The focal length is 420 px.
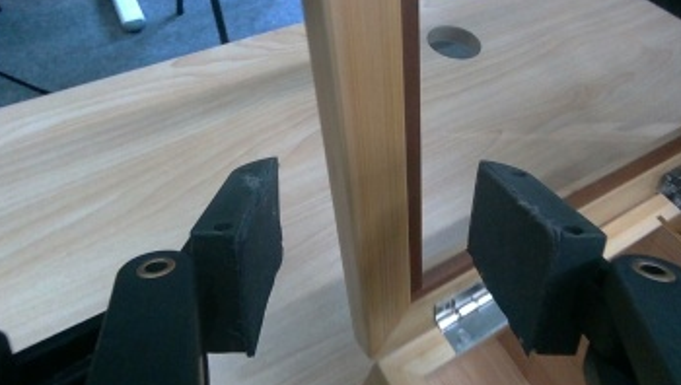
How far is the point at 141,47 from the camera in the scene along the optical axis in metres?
1.264

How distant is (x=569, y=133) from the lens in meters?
0.326

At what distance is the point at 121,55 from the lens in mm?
1241

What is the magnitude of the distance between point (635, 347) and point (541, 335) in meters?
0.022

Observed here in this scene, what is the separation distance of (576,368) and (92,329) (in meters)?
0.181

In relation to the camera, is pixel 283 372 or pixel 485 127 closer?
pixel 283 372

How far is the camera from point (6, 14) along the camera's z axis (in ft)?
4.301

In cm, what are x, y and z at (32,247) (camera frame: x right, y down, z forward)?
(-17.7, 3.2, 24.1)

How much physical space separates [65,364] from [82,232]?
21.6 cm

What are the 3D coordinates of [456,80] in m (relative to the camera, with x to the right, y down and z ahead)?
(0.097, -0.094, 0.352)

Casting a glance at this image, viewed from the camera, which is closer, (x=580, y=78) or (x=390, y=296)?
(x=390, y=296)

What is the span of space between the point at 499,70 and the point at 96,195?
32.6 centimetres

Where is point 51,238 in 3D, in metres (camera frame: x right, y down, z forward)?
(-0.169, 0.027, 0.246)

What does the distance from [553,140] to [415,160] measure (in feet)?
0.813

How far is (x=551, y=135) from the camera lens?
324mm

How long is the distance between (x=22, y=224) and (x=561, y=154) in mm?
362

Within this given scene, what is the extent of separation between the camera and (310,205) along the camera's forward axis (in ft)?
0.890

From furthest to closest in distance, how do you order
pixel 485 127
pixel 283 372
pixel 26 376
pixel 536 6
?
pixel 536 6 → pixel 485 127 → pixel 283 372 → pixel 26 376

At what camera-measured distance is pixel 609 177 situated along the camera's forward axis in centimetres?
18.5

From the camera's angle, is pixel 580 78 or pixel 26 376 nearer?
pixel 26 376

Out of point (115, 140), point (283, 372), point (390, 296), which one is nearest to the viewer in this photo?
point (390, 296)

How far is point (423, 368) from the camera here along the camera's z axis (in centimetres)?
14.9

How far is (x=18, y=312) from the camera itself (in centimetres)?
22.1
